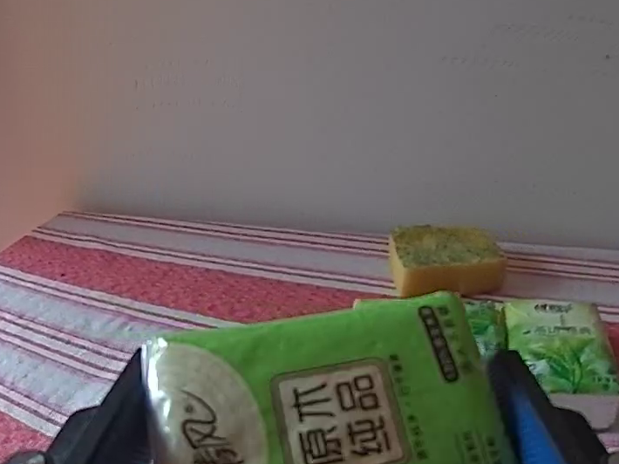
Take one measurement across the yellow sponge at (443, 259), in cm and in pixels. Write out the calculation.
True size: about 6.9 cm
Edges: (390, 262), (504, 257)
Size in the image = sqrt((504 - 390)^2 + (262 - 257)^2) = 114 px
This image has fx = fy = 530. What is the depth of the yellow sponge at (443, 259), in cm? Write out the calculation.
Depth = focal length * true size / size in the image = 530 * 6.9 / 114 = 32.1 cm
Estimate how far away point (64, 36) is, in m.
0.421
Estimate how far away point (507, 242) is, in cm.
37.8
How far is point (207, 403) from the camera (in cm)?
8.9
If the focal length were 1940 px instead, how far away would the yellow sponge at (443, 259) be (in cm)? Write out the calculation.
Depth = focal length * true size / size in the image = 1940 * 6.9 / 114 = 117.4 cm
